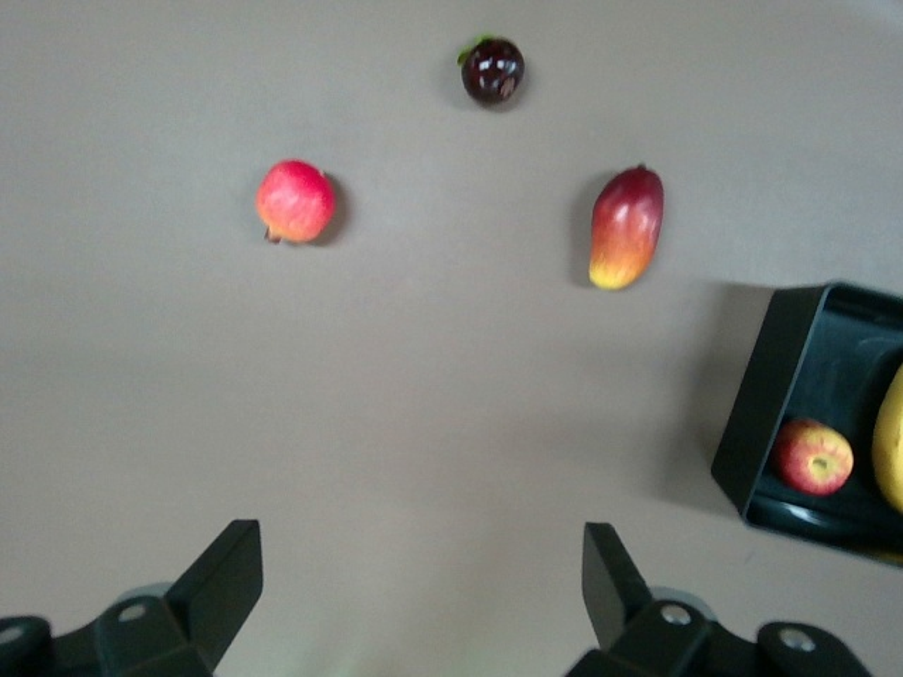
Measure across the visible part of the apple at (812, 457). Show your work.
Real size ≈ 6.8 cm
Edges: (796, 490), (827, 428)
Size in pixels = √((827 - 796)² + (490 - 428)²) = 69 px
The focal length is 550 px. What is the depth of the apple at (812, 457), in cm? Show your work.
Depth = focal length · real size / size in pixels = 550 · 6.8 / 69 = 54.2 cm
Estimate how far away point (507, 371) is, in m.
0.61
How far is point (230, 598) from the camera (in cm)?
13.1
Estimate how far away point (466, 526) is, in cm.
63.7
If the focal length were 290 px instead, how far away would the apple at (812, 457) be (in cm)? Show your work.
Depth = focal length · real size / size in pixels = 290 · 6.8 / 69 = 28.6 cm
